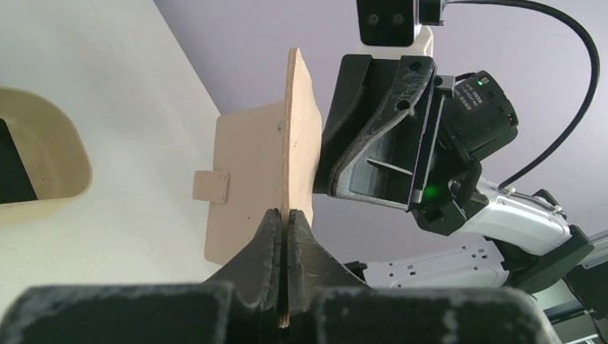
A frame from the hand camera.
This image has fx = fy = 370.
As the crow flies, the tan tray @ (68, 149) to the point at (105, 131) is 108 mm.
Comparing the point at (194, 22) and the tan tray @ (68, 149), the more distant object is the point at (194, 22).
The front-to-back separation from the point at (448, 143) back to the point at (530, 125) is 429 mm.
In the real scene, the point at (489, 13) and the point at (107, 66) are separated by 663 mm, point to point.
